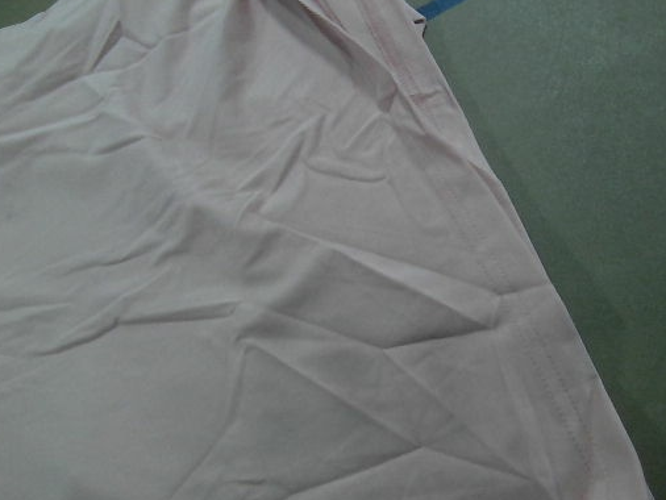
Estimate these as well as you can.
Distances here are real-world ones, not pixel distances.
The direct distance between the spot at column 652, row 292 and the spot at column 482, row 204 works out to 74mm.
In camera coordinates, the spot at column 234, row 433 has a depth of 268mm.
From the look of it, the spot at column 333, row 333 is 263mm from the camera.
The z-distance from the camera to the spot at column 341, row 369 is 256mm.
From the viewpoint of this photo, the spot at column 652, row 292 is 218mm away.
